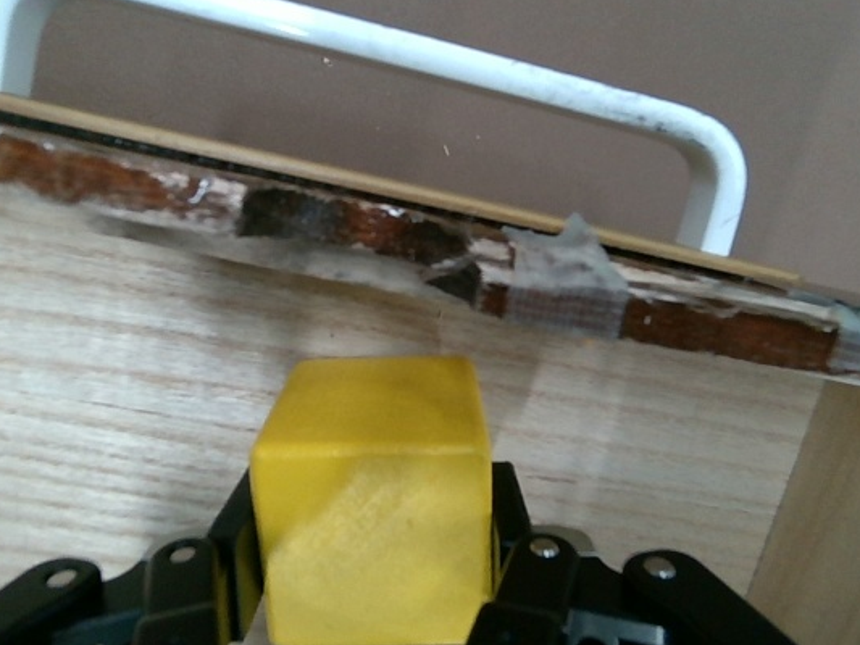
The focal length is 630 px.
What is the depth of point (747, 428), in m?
0.189
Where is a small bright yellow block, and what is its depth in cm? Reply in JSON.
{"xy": [370, 495], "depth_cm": 12.7}
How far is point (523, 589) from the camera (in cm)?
10.1
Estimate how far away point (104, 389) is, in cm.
16.5
